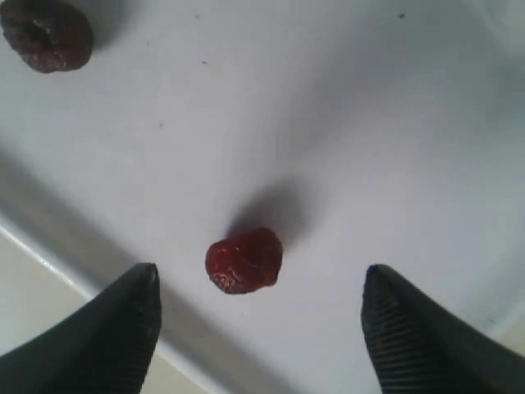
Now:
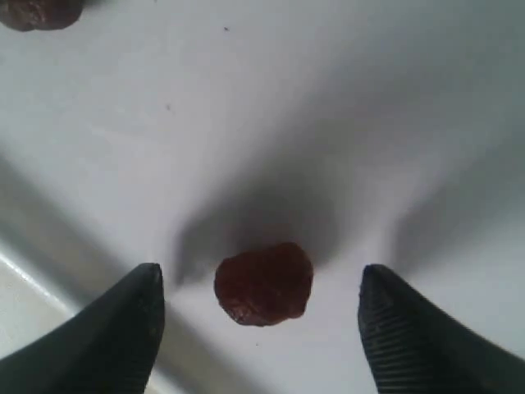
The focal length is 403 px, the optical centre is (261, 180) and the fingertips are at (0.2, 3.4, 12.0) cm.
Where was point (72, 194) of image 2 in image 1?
[86, 198]
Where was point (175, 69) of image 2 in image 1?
[165, 96]
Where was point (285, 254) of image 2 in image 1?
[261, 237]
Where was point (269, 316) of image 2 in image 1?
[249, 285]
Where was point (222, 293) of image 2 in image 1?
[212, 269]
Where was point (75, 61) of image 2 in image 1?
[86, 95]
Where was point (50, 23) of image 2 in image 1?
[69, 66]
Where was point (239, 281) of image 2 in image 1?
[225, 260]
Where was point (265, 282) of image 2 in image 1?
[245, 258]
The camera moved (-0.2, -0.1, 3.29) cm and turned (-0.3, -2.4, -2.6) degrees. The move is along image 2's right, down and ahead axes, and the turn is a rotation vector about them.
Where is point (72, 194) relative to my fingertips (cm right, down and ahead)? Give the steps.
In image 1: (86, 198)
Lens distortion: small
With the camera's turn undone = (86, 198) rotated by (0.3, 2.4, 2.6) degrees = (105, 188)
Parallax in x = 105 − 72 = 33 px
Pixels from centre = 105 − 261 = -156 px
Depth = (focal length × move right − pixels from centre × move ahead) / parallax = (403 × (-0.2) − (-156) × 3.29) / 33 = (-80.6 − (-513.24)) / 33 = 432.64 / 33 = 13.1 cm
Right of the camera = (x − centre x) × depth / focal length = (72 − 261) × 13.1 / 403 = -6.1 cm
Down from the camera = (y − centre y) × depth / focal length = (194 − 180) × 13.1 / 403 = 0.5 cm
From the fingertips = (right, down, depth) − fingertips = (-6.1, 0.5, 13.1) − (0.2, 3.4, 12.0) = (-6.3, -2.9, 1.1) cm
Between the fingers? no
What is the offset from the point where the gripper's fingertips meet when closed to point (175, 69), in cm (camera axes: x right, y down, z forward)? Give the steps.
In image 1: (165, 96)
Lens distortion: small
With the camera's turn undone = (165, 96) rotated by (0.3, 2.4, 2.6) degrees = (186, 91)
Parallax in y = 91 − 69 = 22 px
Pixels from centre = 91 − 180 = -89 px
Depth = (focal length × move down − pixels from centre × move ahead) / parallax = (403 × (-0.1) − (-89) × 3.29) / 22 = (-40.3 − (-292.81)) / 22 = 252.51 / 22 = 11.5 cm
Right of the camera = (x − centre x) × depth / focal length = (175 − 261) × 11.5 / 403 = -2.5 cm
Down from the camera = (y − centre y) × depth / focal length = (69 − 180) × 11.5 / 403 = -3.2 cm
From the fingertips = (right, down, depth) − fingertips = (-2.5, -3.2, 11.5) − (0.2, 3.4, 12.0) = (-2.7, -6.6, -0.5) cm
Between the fingers? no
